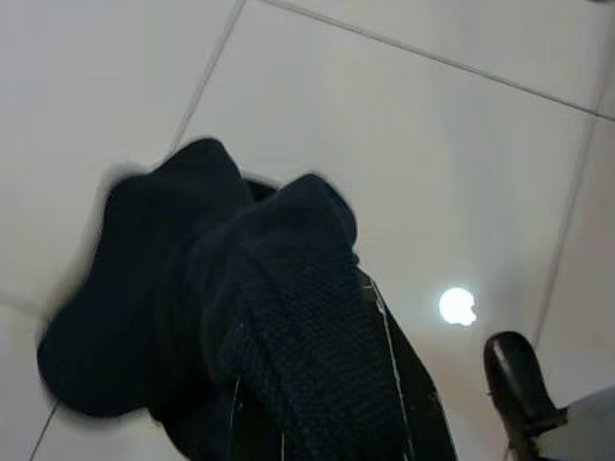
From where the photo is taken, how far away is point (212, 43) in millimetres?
813

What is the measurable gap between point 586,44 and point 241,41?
56.1cm

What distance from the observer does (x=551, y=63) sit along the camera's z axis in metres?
0.818

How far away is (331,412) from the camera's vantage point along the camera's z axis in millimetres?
65

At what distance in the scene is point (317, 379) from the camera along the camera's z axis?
2.64 inches

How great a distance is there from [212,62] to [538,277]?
0.596 metres

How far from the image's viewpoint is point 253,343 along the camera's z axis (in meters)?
0.070

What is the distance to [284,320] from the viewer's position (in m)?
0.072

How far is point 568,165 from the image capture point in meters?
0.775

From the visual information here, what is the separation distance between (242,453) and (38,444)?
0.731 meters

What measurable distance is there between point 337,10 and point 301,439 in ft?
2.823

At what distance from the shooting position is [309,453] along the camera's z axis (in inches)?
2.49

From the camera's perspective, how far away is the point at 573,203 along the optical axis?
2.494 feet

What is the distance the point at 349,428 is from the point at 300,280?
0.073ft

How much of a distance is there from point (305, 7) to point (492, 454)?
72.4cm

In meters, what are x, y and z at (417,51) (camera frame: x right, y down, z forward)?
(0.177, -0.291, 0.814)

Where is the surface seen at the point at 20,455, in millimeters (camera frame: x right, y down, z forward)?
(-381, 299, 655)

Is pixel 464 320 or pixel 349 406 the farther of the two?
pixel 464 320

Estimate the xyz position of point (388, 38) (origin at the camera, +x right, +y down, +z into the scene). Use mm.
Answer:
(130, -313, 817)

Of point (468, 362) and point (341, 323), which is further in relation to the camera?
point (468, 362)

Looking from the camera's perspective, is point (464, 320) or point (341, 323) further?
point (464, 320)
